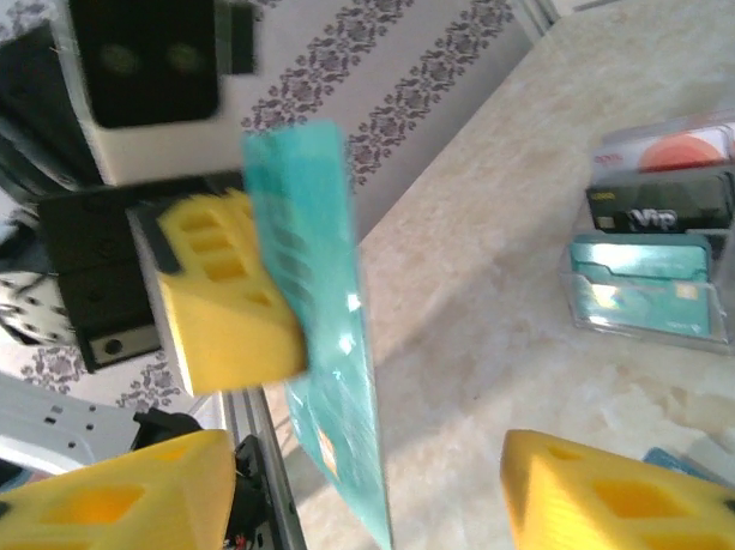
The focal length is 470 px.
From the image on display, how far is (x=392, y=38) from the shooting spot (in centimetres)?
71.2

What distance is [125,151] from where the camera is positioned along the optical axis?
5.83 inches

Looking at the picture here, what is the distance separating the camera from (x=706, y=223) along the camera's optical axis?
0.28 m

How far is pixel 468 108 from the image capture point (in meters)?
0.78

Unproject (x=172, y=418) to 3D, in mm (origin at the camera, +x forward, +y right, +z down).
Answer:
(440, -183, 135)

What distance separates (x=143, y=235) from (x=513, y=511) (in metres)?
0.11

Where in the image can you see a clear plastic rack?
(655, 307)

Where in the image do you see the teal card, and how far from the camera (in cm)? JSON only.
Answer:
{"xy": [323, 330], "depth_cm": 9.8}

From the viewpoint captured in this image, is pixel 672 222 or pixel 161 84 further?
pixel 672 222

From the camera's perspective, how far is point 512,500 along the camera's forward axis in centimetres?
8.9

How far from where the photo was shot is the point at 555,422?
0.32 m

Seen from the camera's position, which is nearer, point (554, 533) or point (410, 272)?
point (554, 533)

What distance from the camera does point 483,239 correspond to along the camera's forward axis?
50.2 cm

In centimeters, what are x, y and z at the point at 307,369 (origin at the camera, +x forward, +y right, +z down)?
(11.2, -1.4, 2.2)

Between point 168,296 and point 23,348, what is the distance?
63.4 cm

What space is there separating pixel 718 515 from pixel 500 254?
1.372 feet

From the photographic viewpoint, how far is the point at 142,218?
0.438 ft

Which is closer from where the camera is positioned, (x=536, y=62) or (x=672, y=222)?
(x=672, y=222)

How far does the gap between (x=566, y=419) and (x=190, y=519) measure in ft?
0.96
